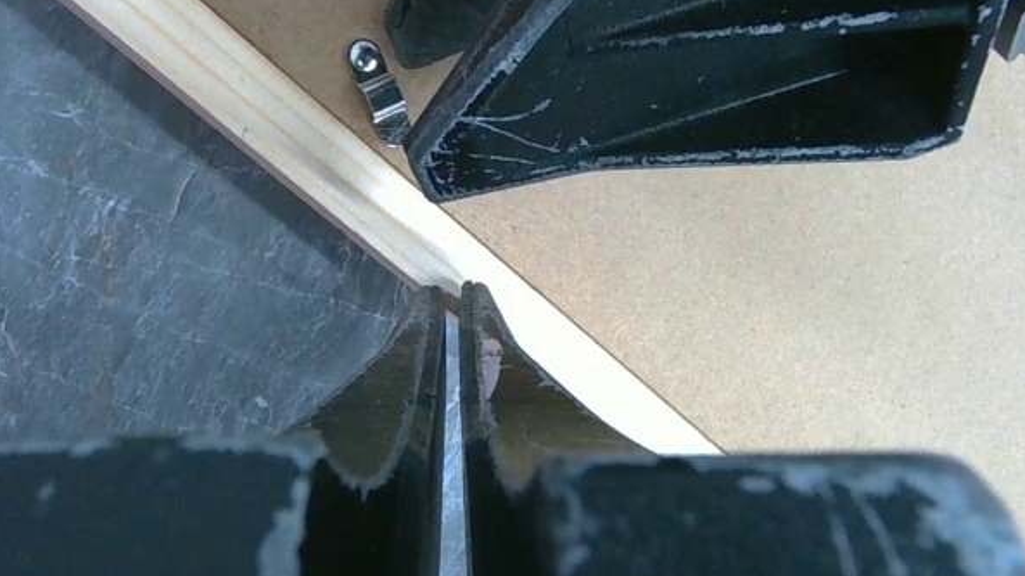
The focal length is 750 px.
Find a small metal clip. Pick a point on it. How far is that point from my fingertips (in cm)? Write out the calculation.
Where the fingertips would meet: pixel (451, 301), depth: about 14.9 cm
Small metal clip: pixel (365, 57), depth: about 15.2 cm
Ahead = object depth - fingertip depth = 15.2 - 14.9 = 0.3 cm
Right of the fingertips: about -1.7 cm
Down from the fingertips: about -4.9 cm
Total distance = sqrt(ahead^2 + right^2 + down^2) = sqrt(0.3^2 + (-1.7)^2 + (-4.9)^2) = 5.2 cm
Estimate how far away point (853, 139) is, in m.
0.105
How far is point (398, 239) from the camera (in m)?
0.150
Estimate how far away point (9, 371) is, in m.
0.140
